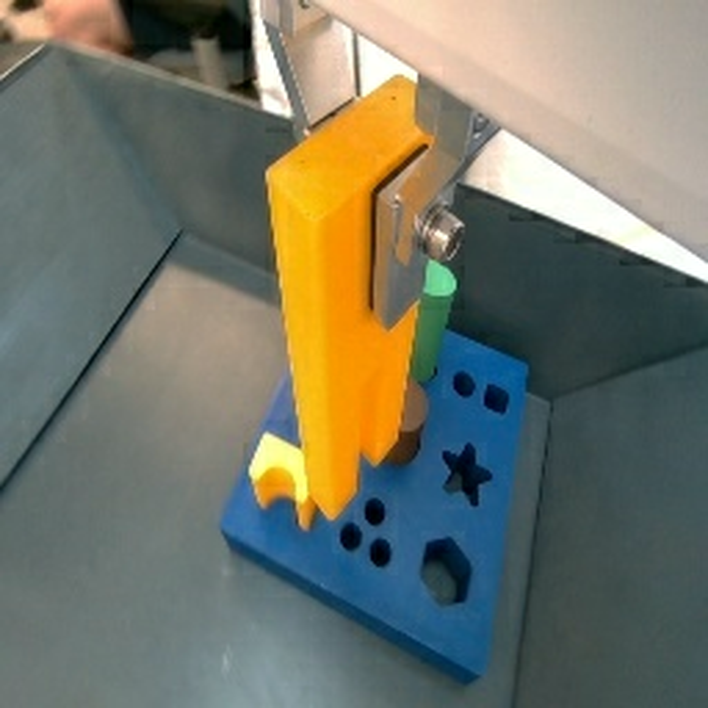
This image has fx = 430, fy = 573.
**Where along the depth axis is point [493, 432], counting from the camera?**
The depth at point [493, 432] is 40.7 cm.

**Does point [446, 369] lie farther from the camera than point [612, 535]? (Y/N)**
Y

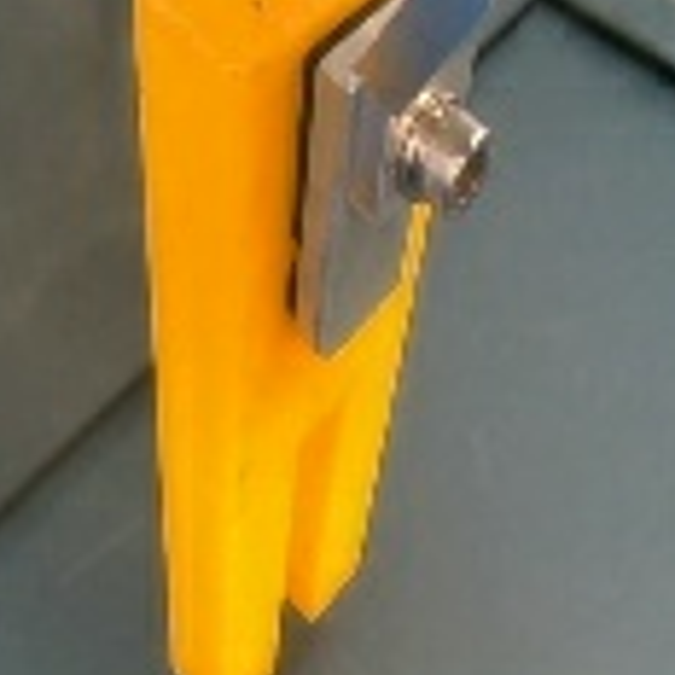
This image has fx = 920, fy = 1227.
**Where along the depth axis is point [578, 450], counting from the camera?**
The depth at point [578, 450] is 30.9 cm.

**Does point [578, 125] lie farther from the camera than point [194, 154]? (Y/N)**
Y

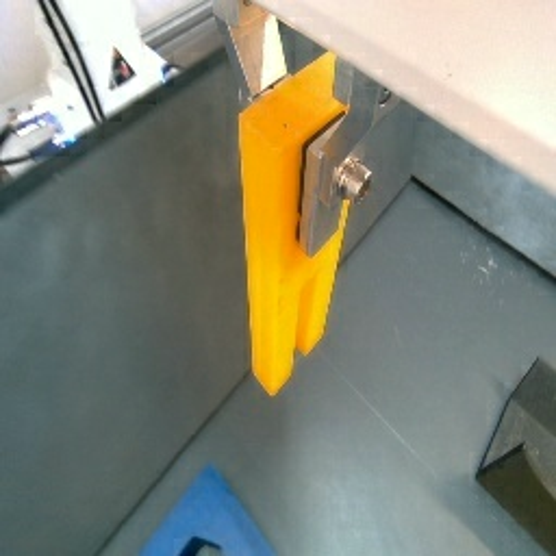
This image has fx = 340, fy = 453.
**Where along the depth axis is point [311, 333], counting from the camera?**
The depth at point [311, 333] is 23.8 cm.

**Does point [16, 378] lie farther from the camera than point [363, 318]? (Y/N)**
N

